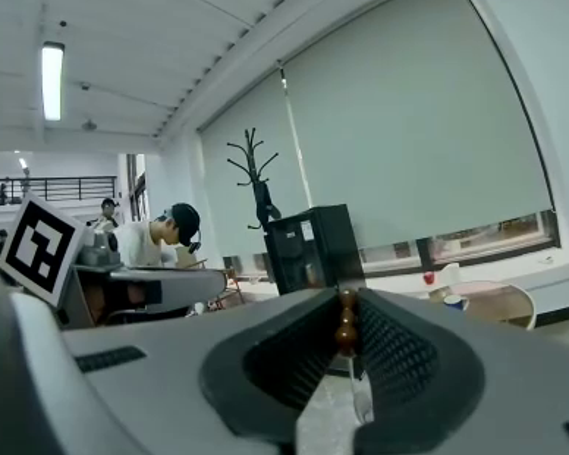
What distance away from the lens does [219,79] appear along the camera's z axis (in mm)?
2201

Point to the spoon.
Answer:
(346, 326)

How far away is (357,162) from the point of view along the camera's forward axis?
156.6 cm

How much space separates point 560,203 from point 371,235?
1294 mm

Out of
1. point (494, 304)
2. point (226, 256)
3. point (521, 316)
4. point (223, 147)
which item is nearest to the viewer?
point (521, 316)

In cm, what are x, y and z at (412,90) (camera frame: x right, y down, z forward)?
(83.5, -93.0, 114.6)

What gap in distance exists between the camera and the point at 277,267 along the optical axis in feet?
4.874

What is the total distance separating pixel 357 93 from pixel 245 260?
95.97 inches

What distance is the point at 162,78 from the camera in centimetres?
236.4

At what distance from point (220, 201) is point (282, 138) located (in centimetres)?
133.5

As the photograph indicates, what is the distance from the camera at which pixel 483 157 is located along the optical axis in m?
0.944

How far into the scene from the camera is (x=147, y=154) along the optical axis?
12.406 feet

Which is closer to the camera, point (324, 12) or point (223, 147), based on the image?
point (324, 12)

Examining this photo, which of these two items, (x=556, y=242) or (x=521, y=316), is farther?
(x=556, y=242)

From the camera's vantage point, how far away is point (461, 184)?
1.079 metres

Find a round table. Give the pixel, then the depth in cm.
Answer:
(511, 301), 66.4 cm

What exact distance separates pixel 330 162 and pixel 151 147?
3.451 metres

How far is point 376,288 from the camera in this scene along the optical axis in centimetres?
155.4

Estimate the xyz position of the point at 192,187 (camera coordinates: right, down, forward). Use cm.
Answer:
(-127.9, -51.7, 311.3)
